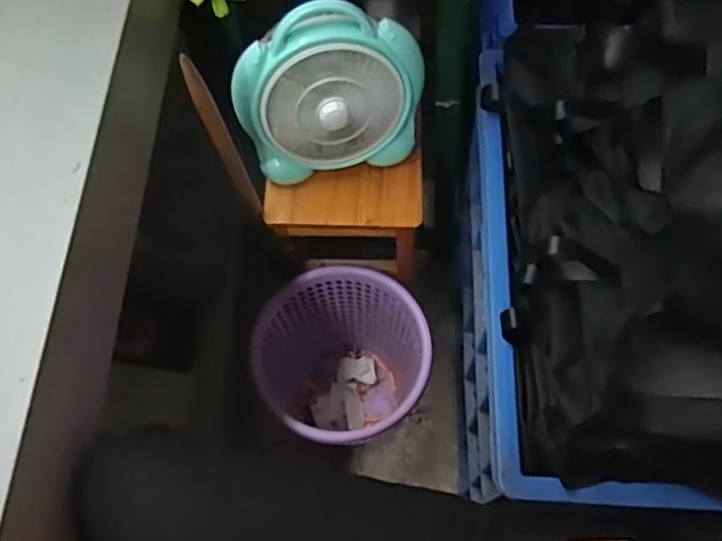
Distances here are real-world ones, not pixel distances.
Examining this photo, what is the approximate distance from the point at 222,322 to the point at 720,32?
77.1cm

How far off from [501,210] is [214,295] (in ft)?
1.55

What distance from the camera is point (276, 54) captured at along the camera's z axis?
0.73 metres

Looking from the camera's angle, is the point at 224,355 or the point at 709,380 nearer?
the point at 709,380

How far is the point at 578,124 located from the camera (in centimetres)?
71.9

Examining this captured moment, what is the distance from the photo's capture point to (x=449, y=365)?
1.17m

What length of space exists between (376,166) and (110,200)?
1.371ft

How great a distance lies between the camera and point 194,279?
3.201 ft

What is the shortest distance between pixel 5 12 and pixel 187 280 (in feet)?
1.47

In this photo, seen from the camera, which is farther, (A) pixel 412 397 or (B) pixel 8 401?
(A) pixel 412 397

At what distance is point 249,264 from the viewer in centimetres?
102.5

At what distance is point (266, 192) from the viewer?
2.929 feet

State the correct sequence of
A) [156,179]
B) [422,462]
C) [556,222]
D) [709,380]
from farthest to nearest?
[422,462]
[156,179]
[556,222]
[709,380]

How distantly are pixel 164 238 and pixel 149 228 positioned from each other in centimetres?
2.6

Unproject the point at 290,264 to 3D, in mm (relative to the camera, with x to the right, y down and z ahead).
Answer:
(-120, -10, 1051)

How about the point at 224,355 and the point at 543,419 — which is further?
the point at 224,355

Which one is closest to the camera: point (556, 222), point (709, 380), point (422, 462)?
point (709, 380)

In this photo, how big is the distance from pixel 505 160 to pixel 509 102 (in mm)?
72

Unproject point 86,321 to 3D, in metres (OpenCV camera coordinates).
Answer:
(-0.240, 0.045, 0.538)

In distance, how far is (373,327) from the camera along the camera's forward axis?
112.1 cm

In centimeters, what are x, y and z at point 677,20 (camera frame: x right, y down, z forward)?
(24.0, -18.9, 47.9)

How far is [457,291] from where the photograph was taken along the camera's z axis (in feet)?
3.88

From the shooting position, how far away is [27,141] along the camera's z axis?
570 mm
